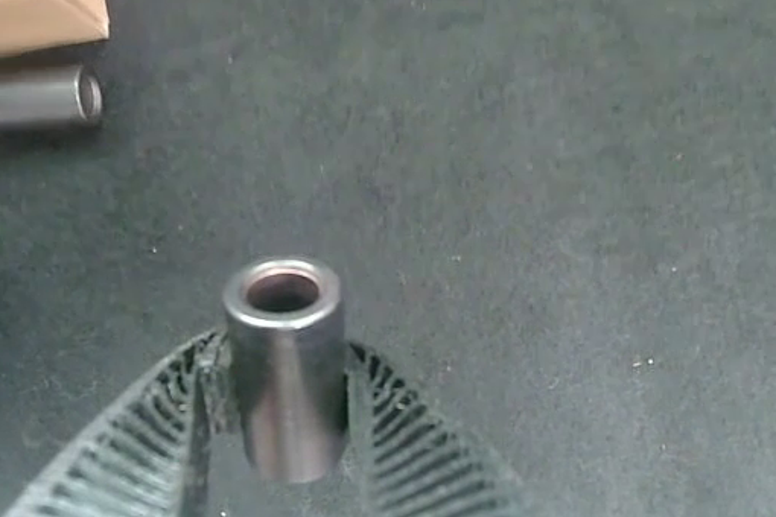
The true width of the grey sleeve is 1.9 centimetres.
